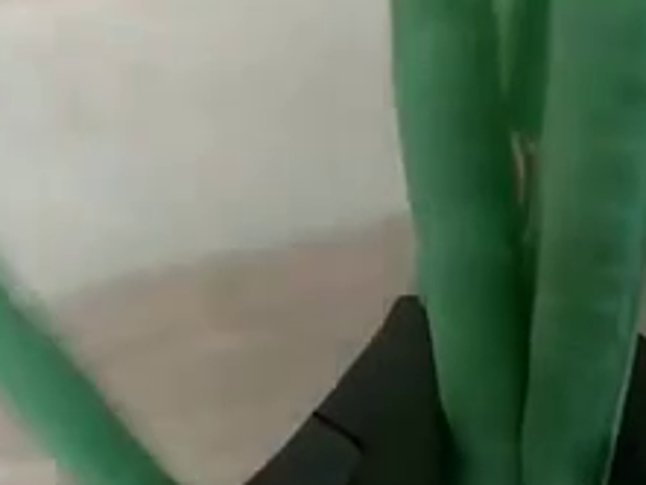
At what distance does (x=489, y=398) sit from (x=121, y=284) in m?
0.09

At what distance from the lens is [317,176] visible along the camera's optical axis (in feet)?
0.50

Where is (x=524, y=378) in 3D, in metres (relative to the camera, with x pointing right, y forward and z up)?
(0.019, 0.089, -0.013)

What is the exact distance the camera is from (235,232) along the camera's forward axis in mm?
160

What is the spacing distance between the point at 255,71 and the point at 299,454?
0.294 feet

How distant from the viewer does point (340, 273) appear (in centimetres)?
15.9

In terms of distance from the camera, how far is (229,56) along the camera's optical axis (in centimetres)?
14.9

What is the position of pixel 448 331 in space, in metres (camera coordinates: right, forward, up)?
(0.012, 0.092, -0.009)

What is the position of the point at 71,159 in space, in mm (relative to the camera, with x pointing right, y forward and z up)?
(-41, 160, 14)

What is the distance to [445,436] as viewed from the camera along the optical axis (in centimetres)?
8.4

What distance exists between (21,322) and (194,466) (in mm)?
40

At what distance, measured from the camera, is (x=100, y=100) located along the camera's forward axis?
155 mm

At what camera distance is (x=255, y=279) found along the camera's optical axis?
0.532 feet

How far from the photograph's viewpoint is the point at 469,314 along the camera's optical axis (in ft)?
0.30

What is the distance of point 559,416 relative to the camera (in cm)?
8.3

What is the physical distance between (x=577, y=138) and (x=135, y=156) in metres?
0.09

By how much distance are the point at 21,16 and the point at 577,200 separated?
103mm
